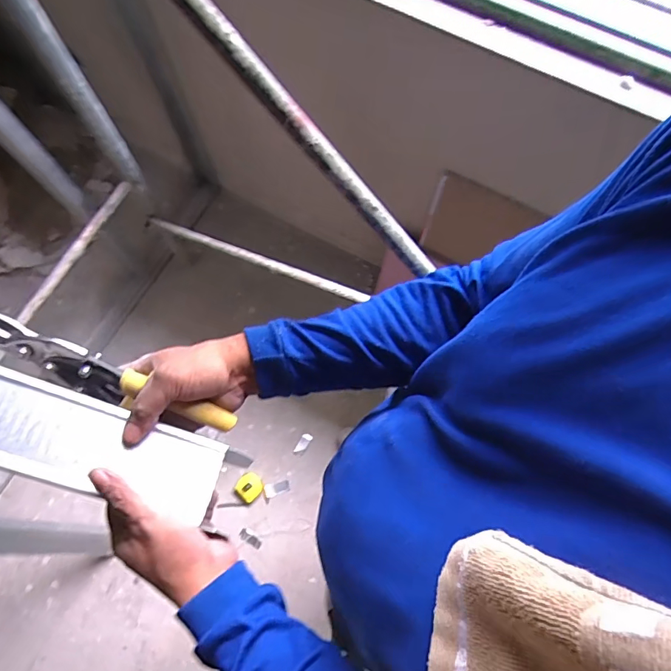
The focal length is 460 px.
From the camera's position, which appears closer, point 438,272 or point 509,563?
point 509,563

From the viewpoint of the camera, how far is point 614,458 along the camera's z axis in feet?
0.593

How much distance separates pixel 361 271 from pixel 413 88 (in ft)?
2.197

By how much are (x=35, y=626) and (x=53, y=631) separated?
4.8 centimetres

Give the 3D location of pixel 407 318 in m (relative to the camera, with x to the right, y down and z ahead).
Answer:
(0.065, -0.014, 0.413)

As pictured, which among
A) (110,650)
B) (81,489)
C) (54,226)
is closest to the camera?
(81,489)

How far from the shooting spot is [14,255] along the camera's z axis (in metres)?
1.425

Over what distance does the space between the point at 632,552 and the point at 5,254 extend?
171.0 cm

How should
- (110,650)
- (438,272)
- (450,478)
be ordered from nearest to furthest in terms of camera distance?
(450,478) < (438,272) < (110,650)

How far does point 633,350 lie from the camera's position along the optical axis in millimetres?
196

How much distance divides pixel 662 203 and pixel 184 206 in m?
1.522

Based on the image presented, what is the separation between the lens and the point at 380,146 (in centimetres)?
115.7

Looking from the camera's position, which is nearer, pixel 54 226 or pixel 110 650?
pixel 110 650

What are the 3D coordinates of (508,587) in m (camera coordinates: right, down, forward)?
(0.063, 0.092, 0.160)

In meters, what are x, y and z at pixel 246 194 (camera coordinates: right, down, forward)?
(-0.267, -0.420, 1.404)

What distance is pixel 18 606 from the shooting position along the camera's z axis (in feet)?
3.885

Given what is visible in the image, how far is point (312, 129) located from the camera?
1.333 ft

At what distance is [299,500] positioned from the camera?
1.287 meters

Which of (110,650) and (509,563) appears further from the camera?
(110,650)

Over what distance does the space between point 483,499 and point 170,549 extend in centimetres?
24.2

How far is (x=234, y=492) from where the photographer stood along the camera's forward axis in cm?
127.4

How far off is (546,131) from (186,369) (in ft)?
2.326

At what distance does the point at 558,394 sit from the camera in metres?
0.217
